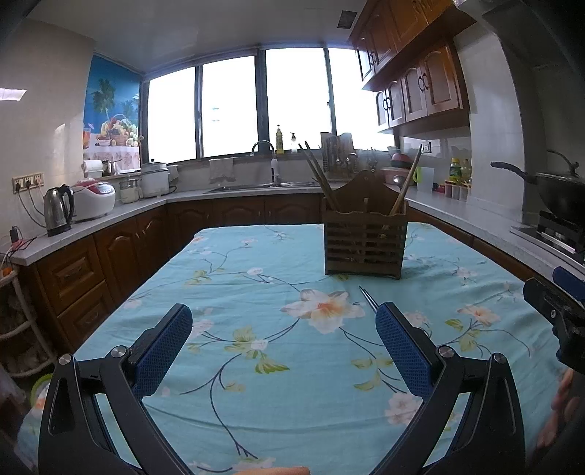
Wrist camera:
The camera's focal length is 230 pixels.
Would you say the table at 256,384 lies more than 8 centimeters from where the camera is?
Yes
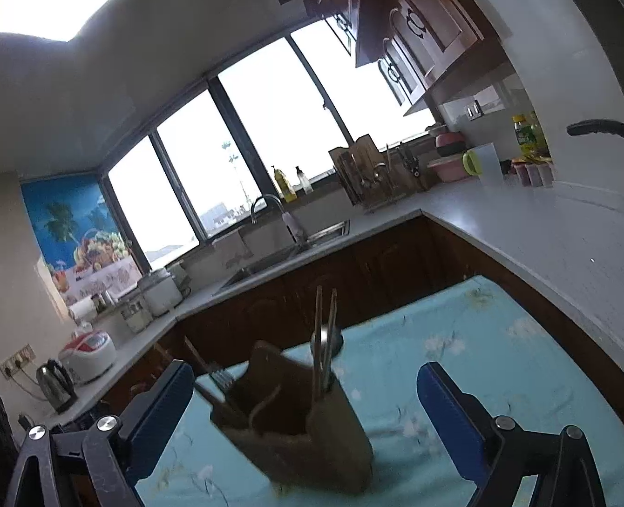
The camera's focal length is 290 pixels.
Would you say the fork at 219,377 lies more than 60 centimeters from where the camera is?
No
